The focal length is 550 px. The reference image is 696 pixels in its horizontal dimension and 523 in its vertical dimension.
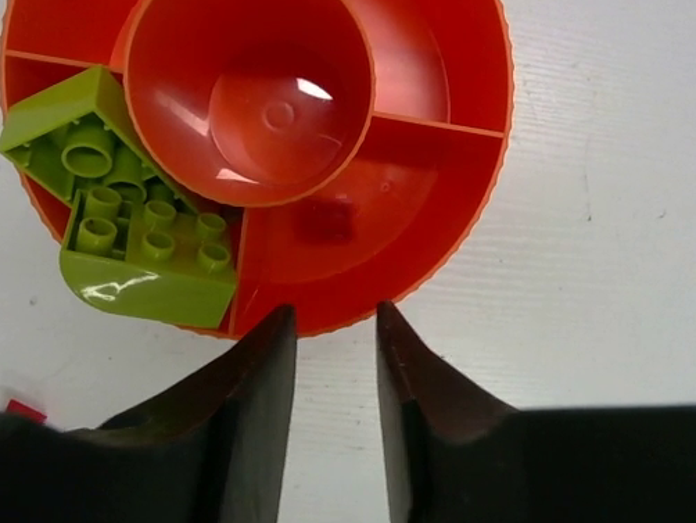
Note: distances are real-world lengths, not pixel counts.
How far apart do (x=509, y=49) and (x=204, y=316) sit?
118 millimetres

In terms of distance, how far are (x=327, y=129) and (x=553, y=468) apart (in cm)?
20.7

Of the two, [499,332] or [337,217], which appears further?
[499,332]

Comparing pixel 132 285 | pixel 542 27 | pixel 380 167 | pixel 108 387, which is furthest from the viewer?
pixel 108 387

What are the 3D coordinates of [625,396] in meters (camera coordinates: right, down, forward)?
(0.143, 0.069, 0.281)

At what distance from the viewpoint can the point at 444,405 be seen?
3.15 inches

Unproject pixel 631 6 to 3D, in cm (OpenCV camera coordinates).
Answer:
(13.2, -11.8, 24.7)

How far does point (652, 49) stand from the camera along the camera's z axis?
0.822 feet

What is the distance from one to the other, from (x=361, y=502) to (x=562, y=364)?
0.409 ft

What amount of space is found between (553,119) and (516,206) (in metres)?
0.044

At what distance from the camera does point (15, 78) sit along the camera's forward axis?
15.4 cm

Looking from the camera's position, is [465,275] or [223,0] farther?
[465,275]

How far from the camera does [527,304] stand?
26.9 centimetres

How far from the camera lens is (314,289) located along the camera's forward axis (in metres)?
0.219

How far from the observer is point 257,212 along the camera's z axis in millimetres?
172

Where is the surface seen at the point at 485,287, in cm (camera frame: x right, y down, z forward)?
(6.7, 1.3, 26.7)

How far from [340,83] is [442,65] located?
4.2 centimetres

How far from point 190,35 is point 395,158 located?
0.292ft

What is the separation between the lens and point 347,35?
145 millimetres

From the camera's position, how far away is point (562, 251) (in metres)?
0.266

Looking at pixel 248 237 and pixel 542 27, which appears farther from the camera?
pixel 542 27

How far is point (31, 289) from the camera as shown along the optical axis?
0.257m

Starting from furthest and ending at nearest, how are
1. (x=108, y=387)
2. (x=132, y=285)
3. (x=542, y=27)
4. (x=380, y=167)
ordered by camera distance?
(x=108, y=387)
(x=542, y=27)
(x=380, y=167)
(x=132, y=285)
